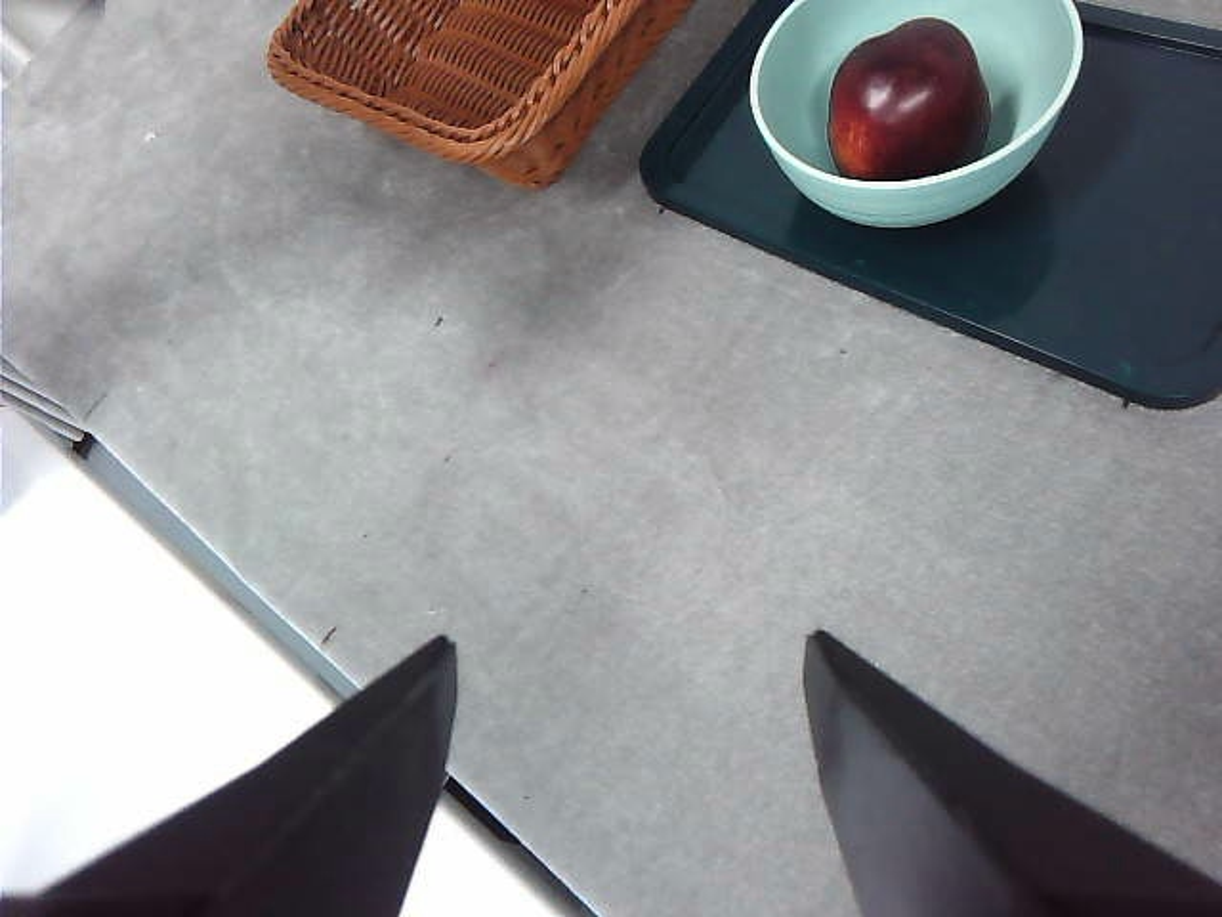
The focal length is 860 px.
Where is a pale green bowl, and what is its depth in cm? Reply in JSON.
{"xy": [795, 106], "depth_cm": 36.7}
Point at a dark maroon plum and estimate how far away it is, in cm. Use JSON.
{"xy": [907, 102], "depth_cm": 32.3}
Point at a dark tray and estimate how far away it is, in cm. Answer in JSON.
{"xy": [1127, 251], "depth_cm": 33.0}
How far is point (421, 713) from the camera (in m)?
0.105
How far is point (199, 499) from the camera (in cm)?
42.9
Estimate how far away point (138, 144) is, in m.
0.571
